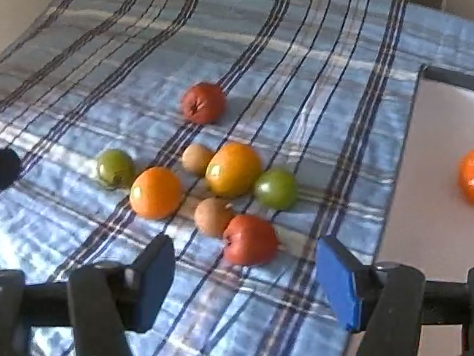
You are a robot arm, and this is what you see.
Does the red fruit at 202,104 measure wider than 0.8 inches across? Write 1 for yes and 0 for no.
1
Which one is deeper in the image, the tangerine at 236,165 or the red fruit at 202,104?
the red fruit
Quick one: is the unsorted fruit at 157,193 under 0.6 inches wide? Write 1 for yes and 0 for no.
0
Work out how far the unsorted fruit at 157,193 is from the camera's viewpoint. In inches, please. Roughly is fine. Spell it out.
eleven inches
